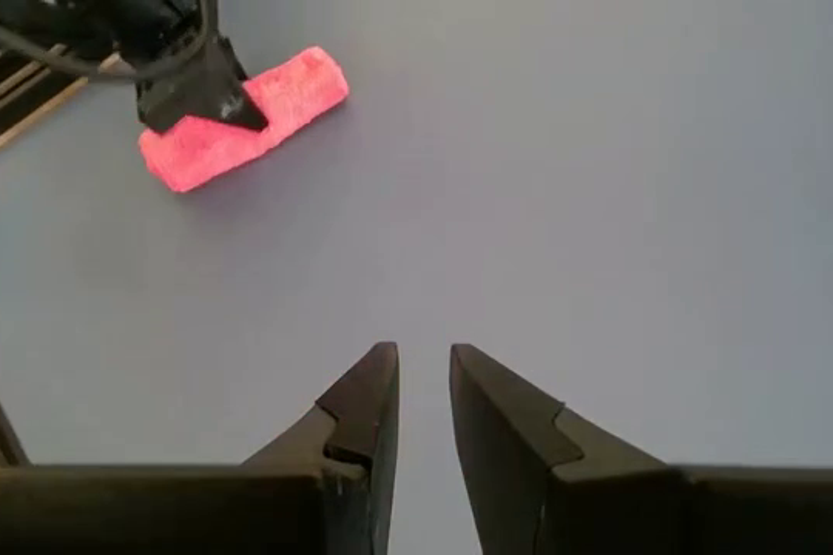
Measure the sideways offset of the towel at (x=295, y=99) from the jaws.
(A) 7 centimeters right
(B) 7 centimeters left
B
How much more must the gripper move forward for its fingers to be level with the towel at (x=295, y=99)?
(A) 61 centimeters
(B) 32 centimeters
B
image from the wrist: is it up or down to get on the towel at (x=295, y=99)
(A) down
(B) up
B
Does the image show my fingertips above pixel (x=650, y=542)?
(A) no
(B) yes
B
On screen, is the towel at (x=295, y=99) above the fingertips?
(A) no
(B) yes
B
